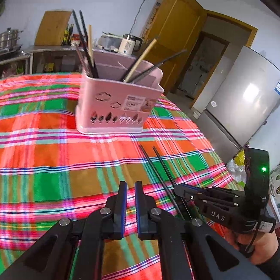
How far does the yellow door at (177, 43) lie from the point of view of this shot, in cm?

140.0cm from the camera.

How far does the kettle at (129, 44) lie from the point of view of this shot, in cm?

107.7cm from the camera.

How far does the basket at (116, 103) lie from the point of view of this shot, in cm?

22.1cm from the camera.

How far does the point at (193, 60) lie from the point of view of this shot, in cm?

294.5cm from the camera.

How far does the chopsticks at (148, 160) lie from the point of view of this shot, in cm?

24.5cm from the camera.

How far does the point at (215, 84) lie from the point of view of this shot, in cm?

237.5cm from the camera.

